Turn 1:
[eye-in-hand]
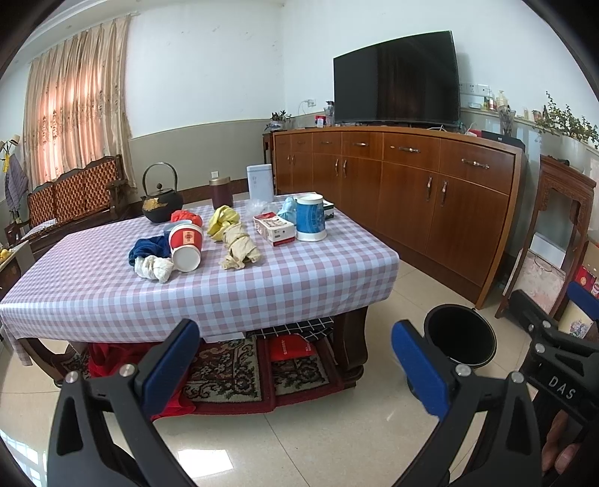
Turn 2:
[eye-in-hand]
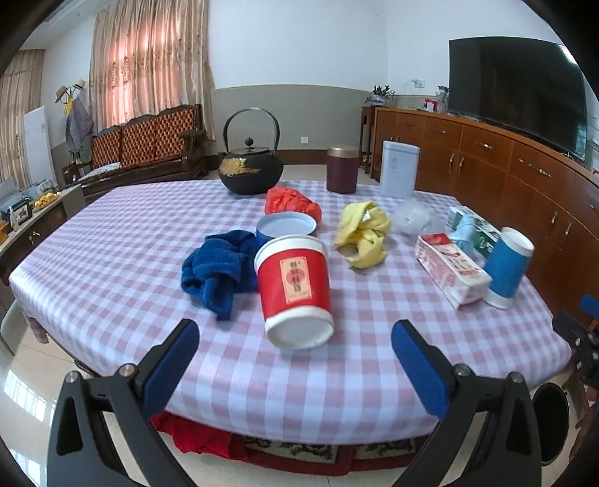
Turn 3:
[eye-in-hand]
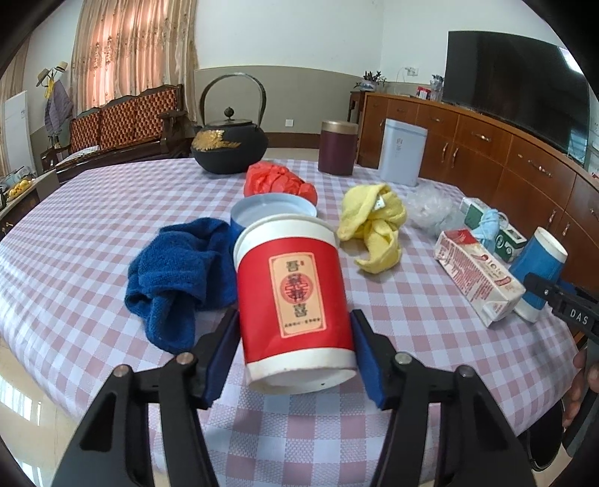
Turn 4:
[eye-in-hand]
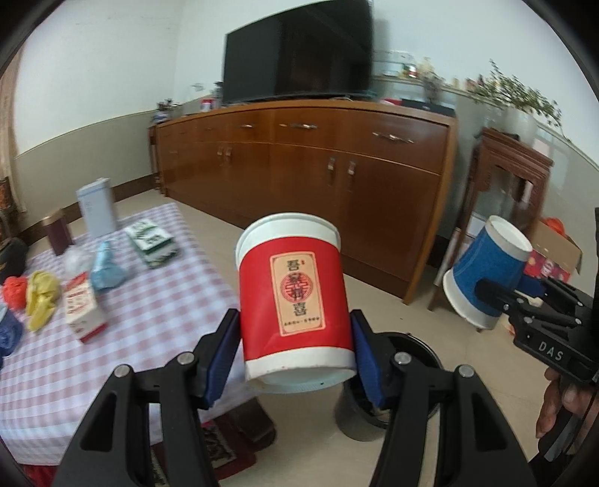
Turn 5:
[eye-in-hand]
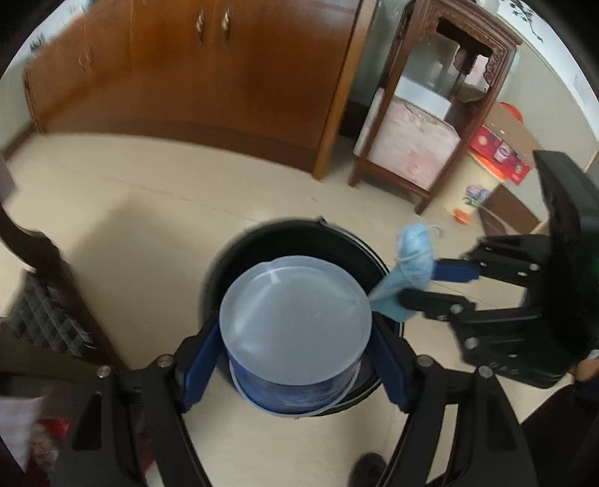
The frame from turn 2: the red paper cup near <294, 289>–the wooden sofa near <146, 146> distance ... 2.661 m
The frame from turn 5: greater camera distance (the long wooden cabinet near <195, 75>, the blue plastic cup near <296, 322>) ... the long wooden cabinet
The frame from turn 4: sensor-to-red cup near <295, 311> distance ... 0.094 m
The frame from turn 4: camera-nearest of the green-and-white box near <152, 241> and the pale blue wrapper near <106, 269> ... the pale blue wrapper
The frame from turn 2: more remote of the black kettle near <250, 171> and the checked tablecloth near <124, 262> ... the black kettle
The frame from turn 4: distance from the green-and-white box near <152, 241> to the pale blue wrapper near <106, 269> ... 0.087 m
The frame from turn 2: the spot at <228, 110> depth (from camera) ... 2.081 m
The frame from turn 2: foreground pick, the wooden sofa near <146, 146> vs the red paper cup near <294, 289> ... the red paper cup
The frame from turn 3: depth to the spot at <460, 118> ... 0.832 m
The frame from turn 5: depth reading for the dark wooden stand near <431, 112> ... 0.571 m
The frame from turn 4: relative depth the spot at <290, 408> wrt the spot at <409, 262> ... -0.298 m
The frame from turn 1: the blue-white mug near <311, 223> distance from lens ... 0.449 m
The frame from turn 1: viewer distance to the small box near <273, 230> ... 0.436 m
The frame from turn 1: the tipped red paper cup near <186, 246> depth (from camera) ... 0.357 m
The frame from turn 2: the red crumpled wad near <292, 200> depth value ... 0.338 m
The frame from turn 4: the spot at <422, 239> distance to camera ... 0.763 m
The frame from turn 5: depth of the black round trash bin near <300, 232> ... 0.319 m
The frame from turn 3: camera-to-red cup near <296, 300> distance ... 0.098 m
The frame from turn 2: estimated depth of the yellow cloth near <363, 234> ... 0.295 m
